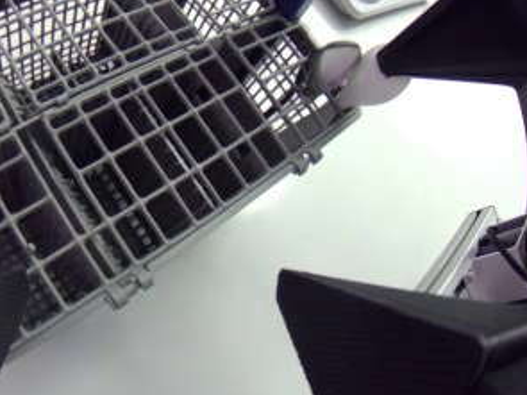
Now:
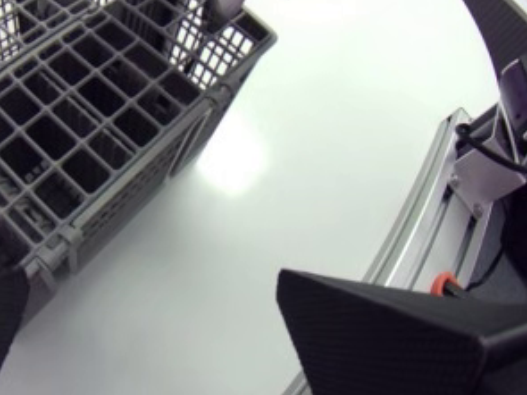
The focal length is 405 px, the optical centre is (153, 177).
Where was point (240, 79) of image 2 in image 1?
[320, 149]
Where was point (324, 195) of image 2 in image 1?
[350, 260]
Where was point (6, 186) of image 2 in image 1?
[86, 214]
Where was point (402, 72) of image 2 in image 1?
[447, 153]
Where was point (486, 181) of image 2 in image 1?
[497, 285]
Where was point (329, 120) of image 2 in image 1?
[372, 187]
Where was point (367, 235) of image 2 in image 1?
hidden
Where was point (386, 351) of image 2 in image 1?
on the gripper
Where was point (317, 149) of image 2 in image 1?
[354, 213]
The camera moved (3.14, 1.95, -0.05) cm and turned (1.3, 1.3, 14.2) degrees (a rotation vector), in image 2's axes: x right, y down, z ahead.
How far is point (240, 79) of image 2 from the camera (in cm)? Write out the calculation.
In image 1: (320, 149)
Lens distortion: too large to triangulate
Depth by eye ≈ 19.5 cm
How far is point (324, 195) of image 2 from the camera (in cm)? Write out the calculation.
In image 1: (350, 260)
Lens distortion: too large to triangulate
Depth by eye ≈ 30.9 cm
